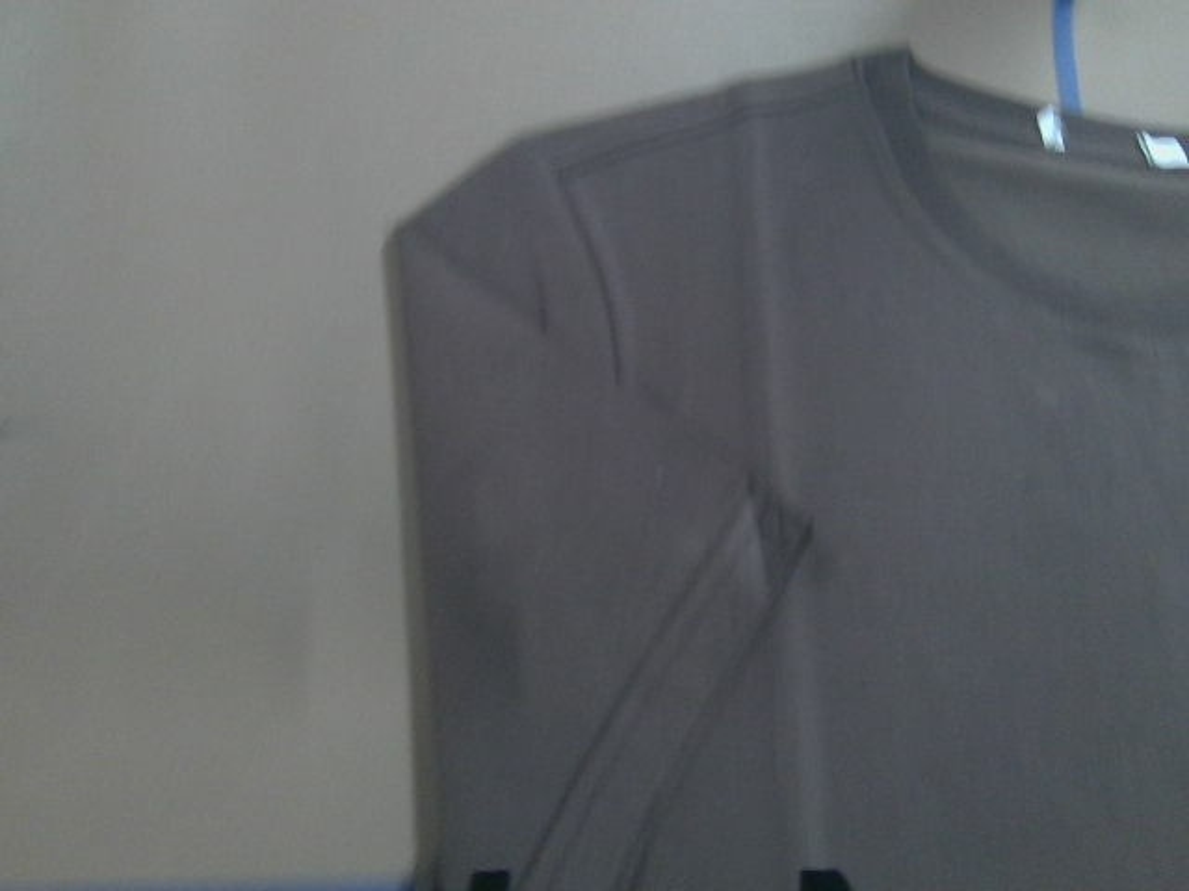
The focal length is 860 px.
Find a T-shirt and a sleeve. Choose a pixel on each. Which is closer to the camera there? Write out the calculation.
T-shirt: pixel (799, 362), depth ≈ 27.9 cm
Sleeve: pixel (608, 557), depth ≈ 25.2 cm
Comparison: 25.2 < 27.9
Answer: sleeve
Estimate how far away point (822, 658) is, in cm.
25.3
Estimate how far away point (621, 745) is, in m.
0.237
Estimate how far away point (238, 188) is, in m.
0.254
